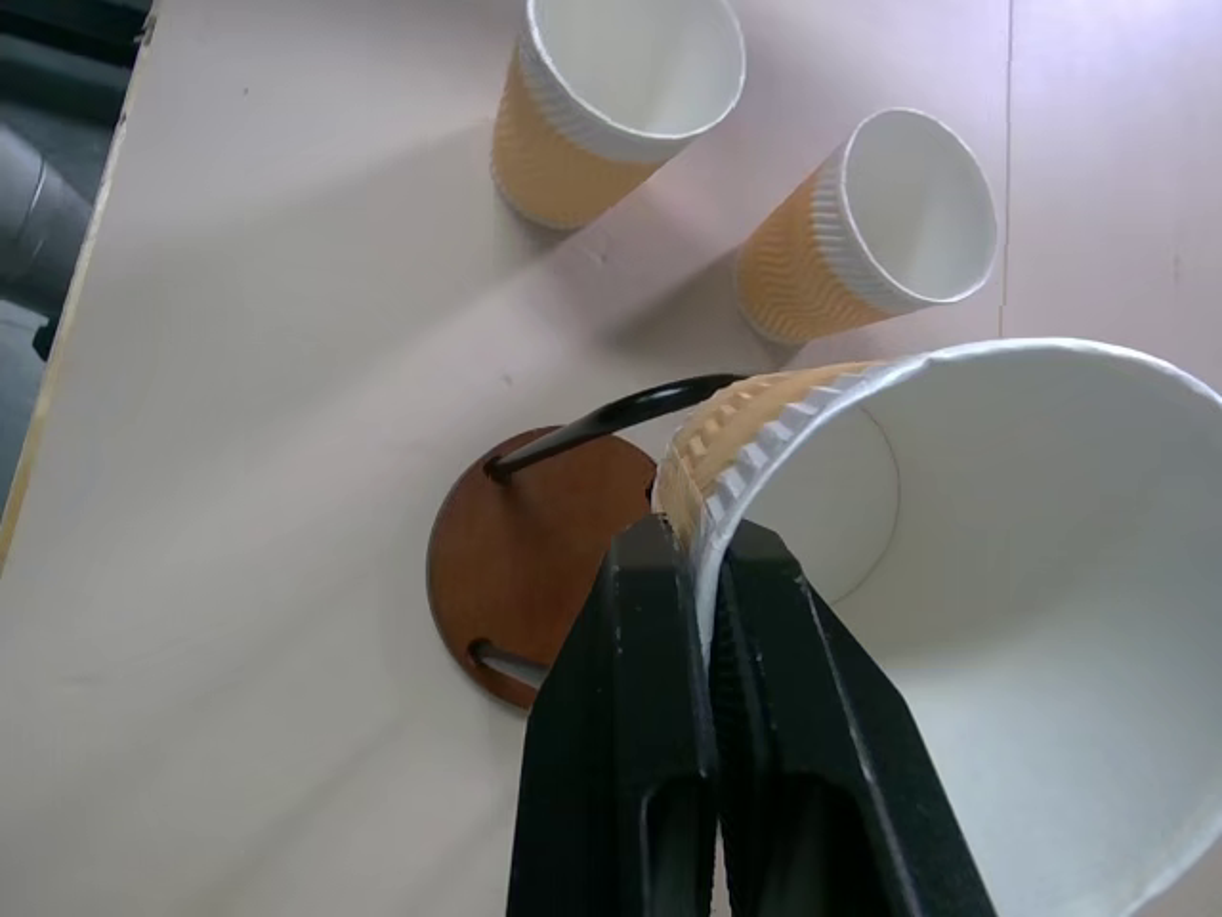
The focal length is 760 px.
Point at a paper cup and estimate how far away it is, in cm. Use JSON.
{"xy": [617, 81], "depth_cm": 28.6}
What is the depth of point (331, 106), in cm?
28.1
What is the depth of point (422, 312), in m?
0.285
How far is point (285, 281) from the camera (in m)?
0.266
